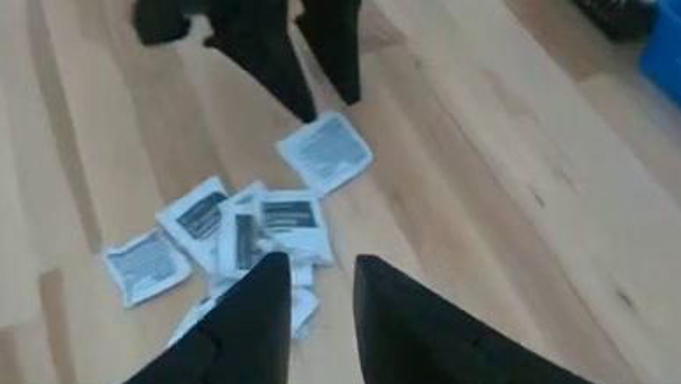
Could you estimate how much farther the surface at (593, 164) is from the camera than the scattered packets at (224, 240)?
The gap is 0.069 metres.
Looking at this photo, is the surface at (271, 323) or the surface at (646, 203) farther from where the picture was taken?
The surface at (646, 203) is more distant.
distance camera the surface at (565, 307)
The camera is 0.352 metres from the surface at (565, 307).
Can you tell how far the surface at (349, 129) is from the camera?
Maybe 0.399 metres.
